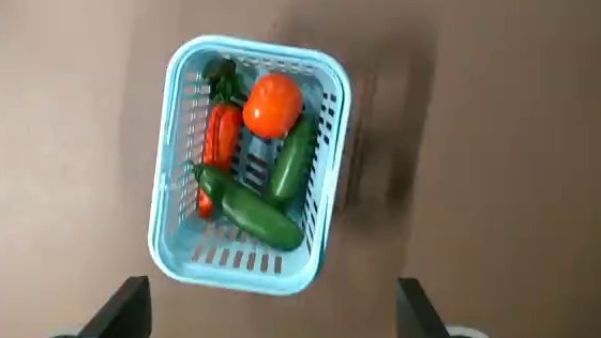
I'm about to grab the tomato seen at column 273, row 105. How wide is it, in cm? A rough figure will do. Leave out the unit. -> 7
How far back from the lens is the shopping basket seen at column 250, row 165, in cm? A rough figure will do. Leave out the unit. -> 60
